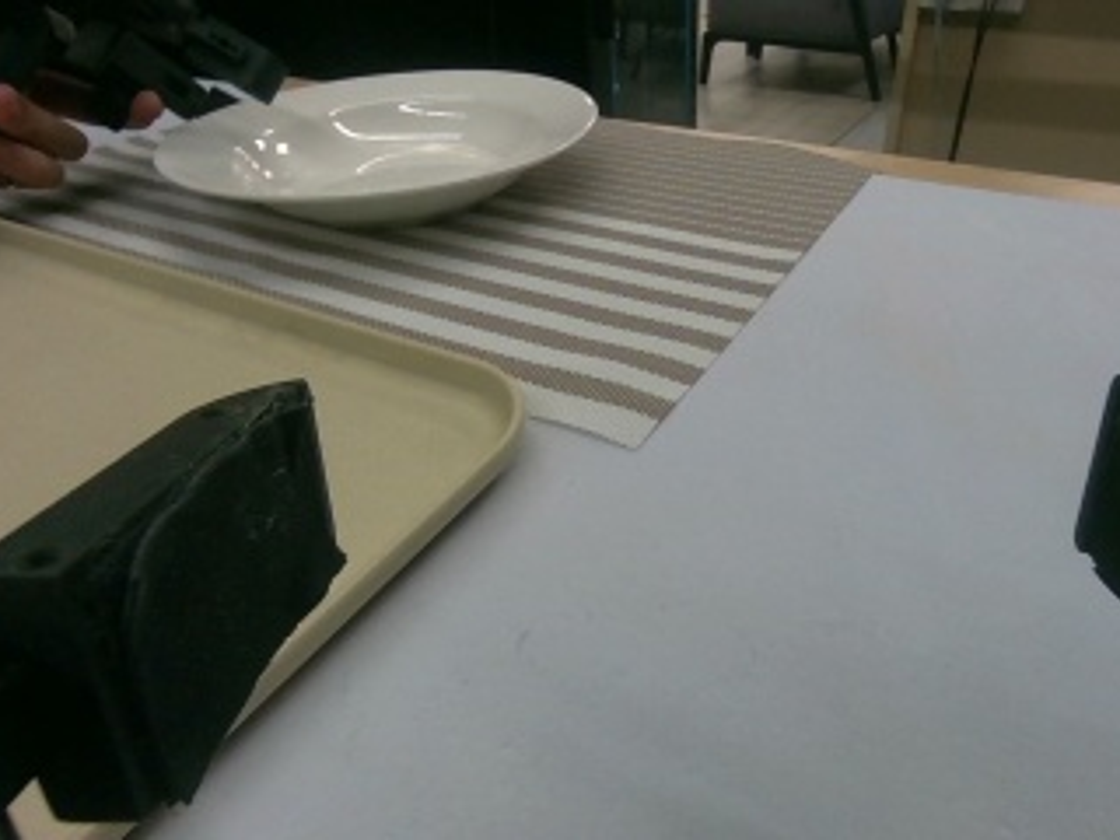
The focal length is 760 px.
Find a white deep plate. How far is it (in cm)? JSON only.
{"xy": [376, 148], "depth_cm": 43.6}
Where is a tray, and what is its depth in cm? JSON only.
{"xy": [75, 341], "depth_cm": 27.9}
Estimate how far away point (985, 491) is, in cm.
20.7
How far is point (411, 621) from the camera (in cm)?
17.9
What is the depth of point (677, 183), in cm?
40.6
